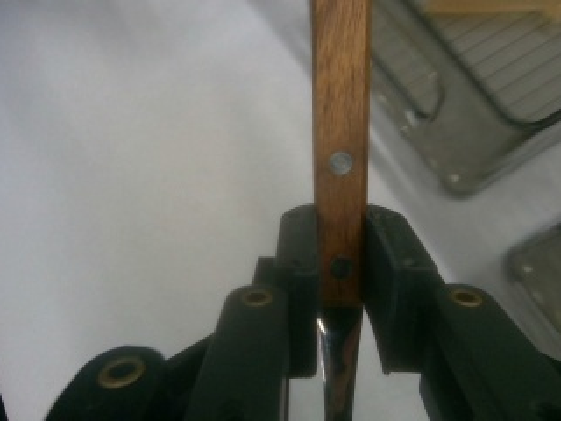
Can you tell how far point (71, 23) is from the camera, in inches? It's roughly 10.3 in from the lens.
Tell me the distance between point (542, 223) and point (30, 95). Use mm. Just about 305 mm.
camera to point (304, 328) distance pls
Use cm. I'd say 7.1 cm.
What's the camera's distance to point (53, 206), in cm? That's 22.3 cm.
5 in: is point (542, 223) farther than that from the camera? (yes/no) yes
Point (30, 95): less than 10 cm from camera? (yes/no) no
